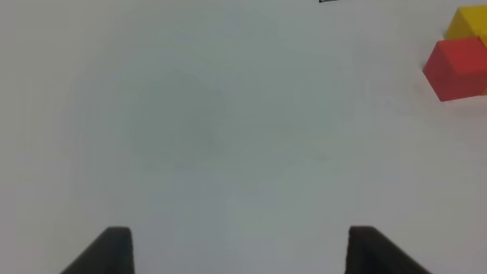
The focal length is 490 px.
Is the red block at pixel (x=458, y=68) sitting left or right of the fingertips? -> right
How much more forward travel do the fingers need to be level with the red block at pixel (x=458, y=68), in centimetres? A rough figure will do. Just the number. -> 31
